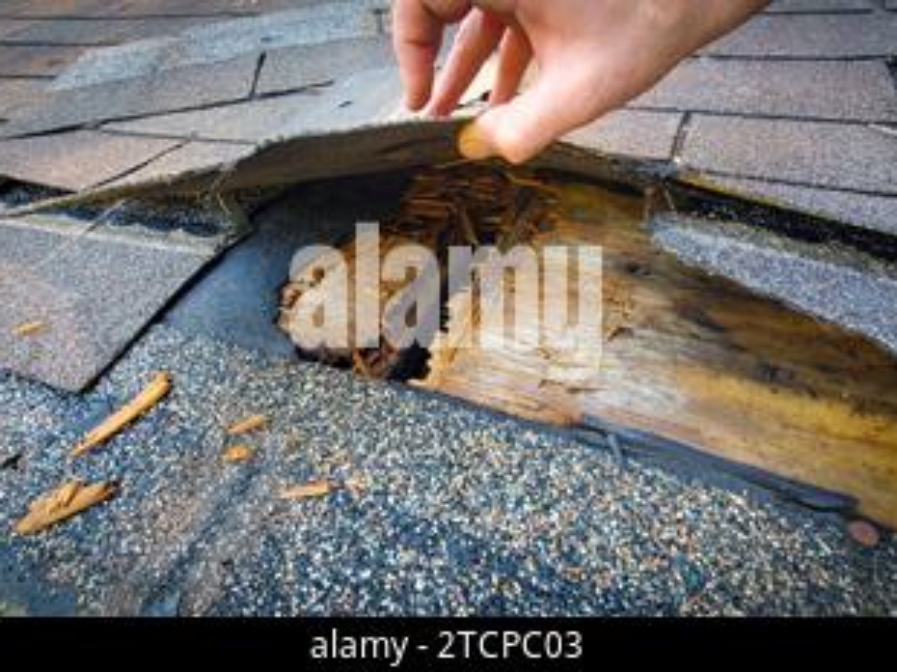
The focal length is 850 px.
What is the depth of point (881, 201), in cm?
35.4
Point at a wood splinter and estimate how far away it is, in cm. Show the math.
Pixel: (65, 505)
Opposite edges: (15, 525), (117, 485)
Size in pixels = √((117 - 15)² + (525 - 485)²) = 110 px
True size ≈ 4.3 cm
Distance from the camera = focal length · true size / size in pixels = 850 · 4.3 / 110 = 33.2 cm
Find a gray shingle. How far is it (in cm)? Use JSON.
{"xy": [24, 291], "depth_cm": 44.2}
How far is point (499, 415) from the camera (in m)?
0.33
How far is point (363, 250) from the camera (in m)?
0.42
